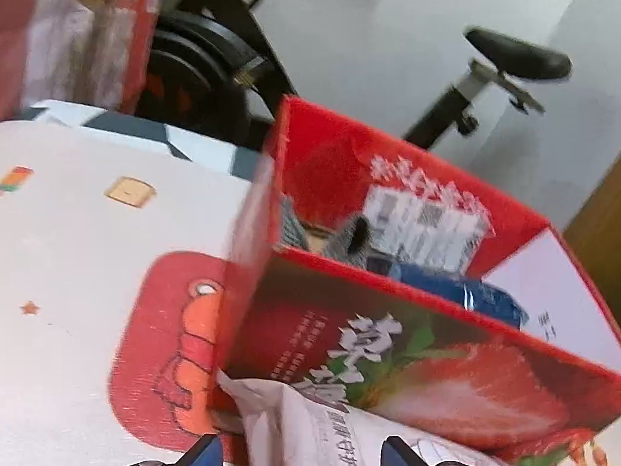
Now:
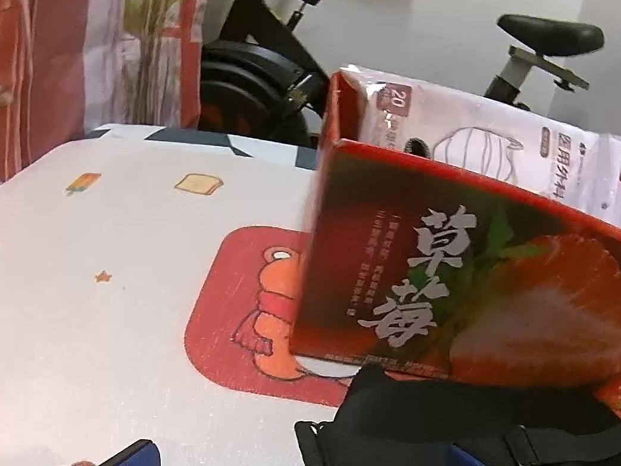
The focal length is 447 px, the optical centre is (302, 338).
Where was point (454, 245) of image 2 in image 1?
[376, 345]
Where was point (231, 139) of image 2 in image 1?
[169, 131]
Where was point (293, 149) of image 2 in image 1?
[231, 151]
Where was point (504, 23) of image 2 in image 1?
[472, 36]
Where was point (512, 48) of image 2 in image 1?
[474, 62]
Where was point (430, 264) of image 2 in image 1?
[349, 357]
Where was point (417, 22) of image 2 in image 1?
[382, 16]
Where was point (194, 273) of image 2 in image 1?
[119, 308]
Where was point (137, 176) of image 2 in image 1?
[69, 176]
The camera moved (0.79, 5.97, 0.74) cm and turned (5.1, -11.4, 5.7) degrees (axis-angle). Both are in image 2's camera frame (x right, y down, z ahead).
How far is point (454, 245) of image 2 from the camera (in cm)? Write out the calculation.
In image 1: (376, 345)
Lens distortion: too large to triangulate
Depth by eye ≈ 19.7 cm
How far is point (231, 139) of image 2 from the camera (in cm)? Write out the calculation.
In image 1: (169, 131)
Lens distortion: too large to triangulate
Depth by eye ≈ 52.0 cm
